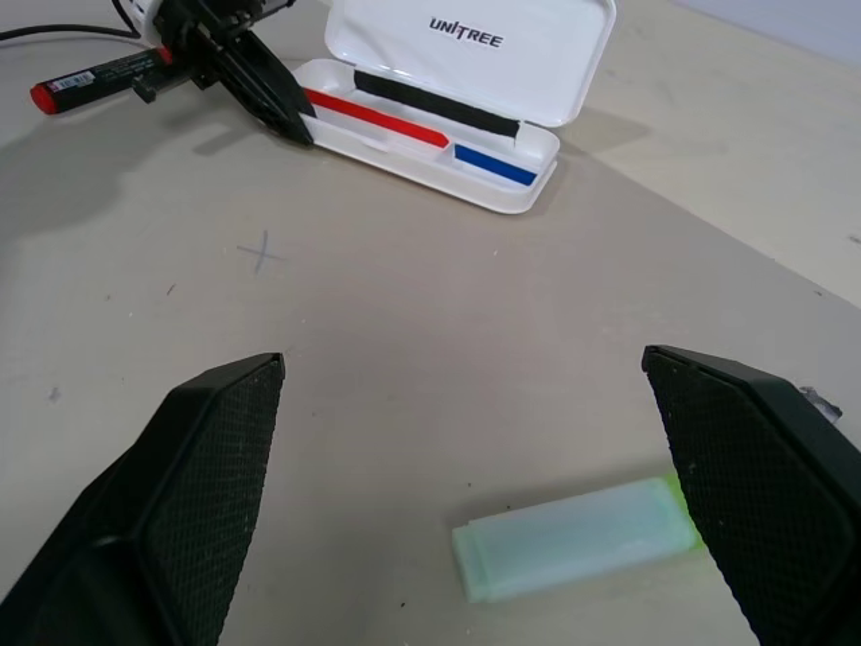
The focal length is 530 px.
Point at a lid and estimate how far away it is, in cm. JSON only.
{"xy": [518, 59], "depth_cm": 37.4}
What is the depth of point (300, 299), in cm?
26.2
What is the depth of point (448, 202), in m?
0.334
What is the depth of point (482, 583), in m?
0.180
